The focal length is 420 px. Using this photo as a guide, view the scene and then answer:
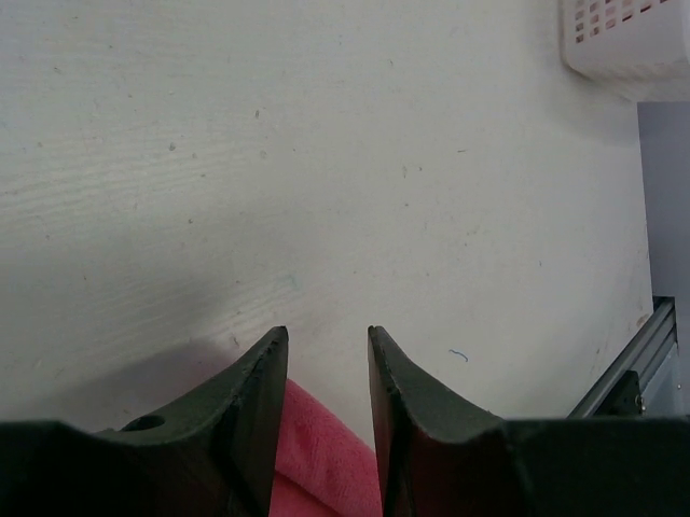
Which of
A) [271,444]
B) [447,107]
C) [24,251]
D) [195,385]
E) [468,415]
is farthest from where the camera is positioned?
[447,107]

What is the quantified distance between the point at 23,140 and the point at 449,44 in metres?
0.25

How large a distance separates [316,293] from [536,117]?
0.27 meters

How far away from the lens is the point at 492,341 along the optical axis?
0.32 meters

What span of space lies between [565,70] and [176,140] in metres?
0.39

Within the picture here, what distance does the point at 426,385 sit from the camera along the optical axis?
0.09m

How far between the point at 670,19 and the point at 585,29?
0.07m

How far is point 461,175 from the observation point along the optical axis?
29.7 cm

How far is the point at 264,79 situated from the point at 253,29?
0.074 ft

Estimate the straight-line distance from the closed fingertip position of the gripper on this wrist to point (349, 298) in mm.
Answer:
85

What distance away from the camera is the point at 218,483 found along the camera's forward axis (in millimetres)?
63

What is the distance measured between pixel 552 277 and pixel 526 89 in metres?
0.17

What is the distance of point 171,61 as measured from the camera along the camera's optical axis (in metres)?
0.17

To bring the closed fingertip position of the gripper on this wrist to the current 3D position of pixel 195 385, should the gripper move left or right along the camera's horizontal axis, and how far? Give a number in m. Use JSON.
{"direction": "left", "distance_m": 0.059}

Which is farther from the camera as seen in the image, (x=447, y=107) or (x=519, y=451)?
(x=447, y=107)

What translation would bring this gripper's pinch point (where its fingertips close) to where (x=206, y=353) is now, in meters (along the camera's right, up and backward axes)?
(-0.055, -0.015, -0.034)

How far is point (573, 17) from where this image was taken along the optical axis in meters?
0.38

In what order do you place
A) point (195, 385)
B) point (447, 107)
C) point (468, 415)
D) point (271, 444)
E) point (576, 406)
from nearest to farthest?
point (468, 415)
point (271, 444)
point (195, 385)
point (447, 107)
point (576, 406)

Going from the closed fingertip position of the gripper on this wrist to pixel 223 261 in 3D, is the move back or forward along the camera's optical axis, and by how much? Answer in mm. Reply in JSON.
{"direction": "forward", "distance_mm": 38}

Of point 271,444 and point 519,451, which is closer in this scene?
point 519,451

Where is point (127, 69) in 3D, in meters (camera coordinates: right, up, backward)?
(-0.087, 0.074, -0.161)

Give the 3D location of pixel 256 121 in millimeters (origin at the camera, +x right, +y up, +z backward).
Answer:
(-45, 66, -196)

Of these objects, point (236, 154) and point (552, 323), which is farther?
point (552, 323)

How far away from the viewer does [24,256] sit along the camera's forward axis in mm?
141

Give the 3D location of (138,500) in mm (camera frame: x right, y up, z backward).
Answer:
(-23, -26, -46)

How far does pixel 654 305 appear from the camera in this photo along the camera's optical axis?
0.63m

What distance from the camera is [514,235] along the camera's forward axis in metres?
0.34
